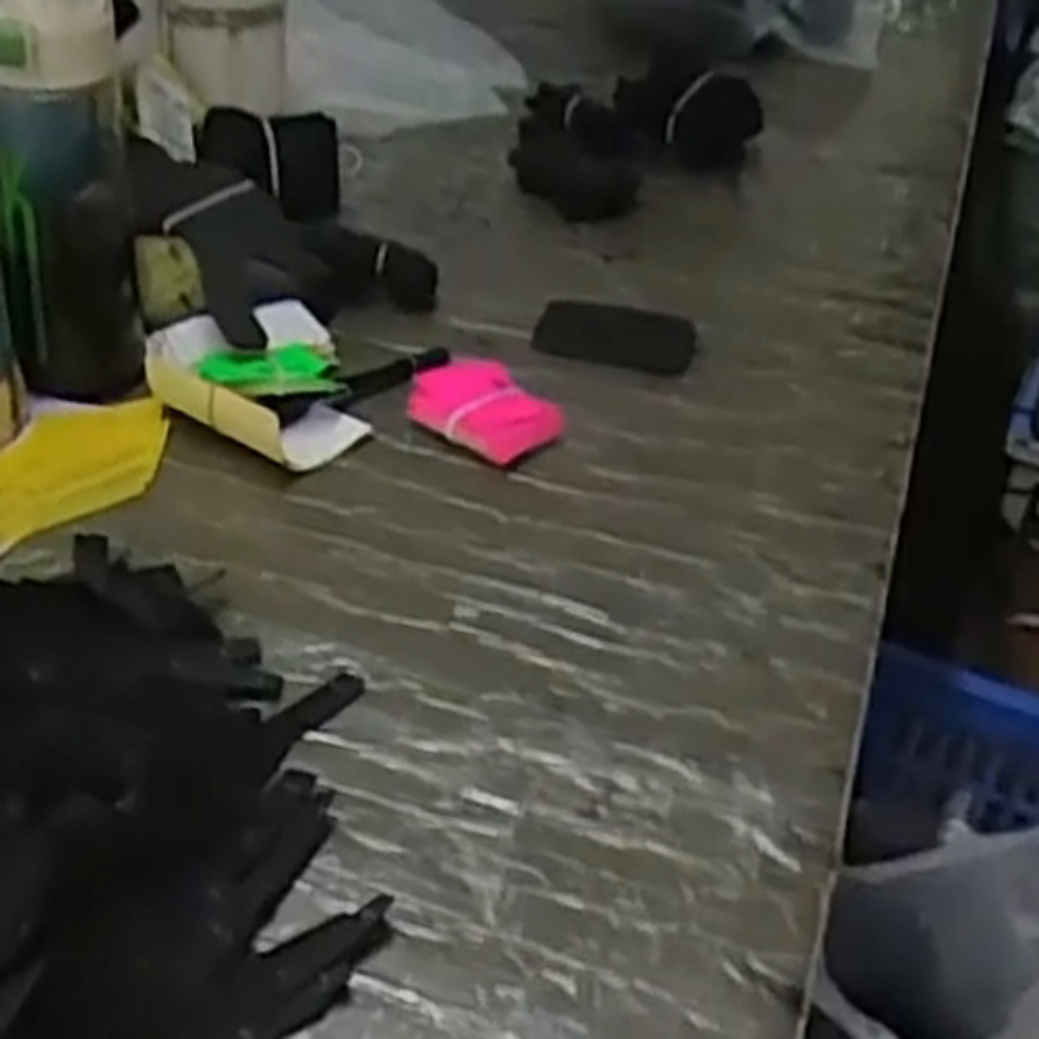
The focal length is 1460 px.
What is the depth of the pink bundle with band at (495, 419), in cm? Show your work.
Edge pixels: (419, 373), (549, 445)
Real size ≈ 7.5 cm
Size in pixels = sqrt((549 - 419)^2 + (445 - 373)^2) = 149 px
Distance from the camera = focal length * real size / size in pixels = 1460 * 7.5 / 149 = 73.5 cm
